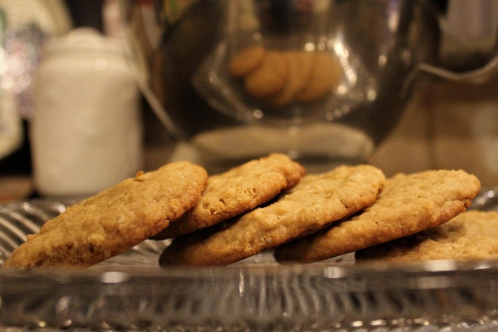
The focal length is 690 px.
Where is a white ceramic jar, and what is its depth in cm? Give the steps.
Position in the image: (84, 116)
Edge pixels: (79, 194), (88, 28)
Apparent size = sqrt((88 - 79)^2 + (194 - 28)^2) = 166 px
Physical size: about 16.8 cm
Distance from the camera = focal length * physical size / apparent size = 690 * 16.8 / 166 = 69.8 cm
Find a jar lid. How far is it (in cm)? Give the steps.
Position in the image: (85, 42)
Edge pixels: (48, 42), (121, 43)
Apparent size = sqrt((121 - 48)^2 + (43 - 42)^2) = 73 px
Physical size: about 7.6 cm
Distance from the camera = focal length * physical size / apparent size = 690 * 7.6 / 73 = 71.8 cm
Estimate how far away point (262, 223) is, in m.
0.420
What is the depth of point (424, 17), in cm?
58.5
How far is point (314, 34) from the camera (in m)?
0.561
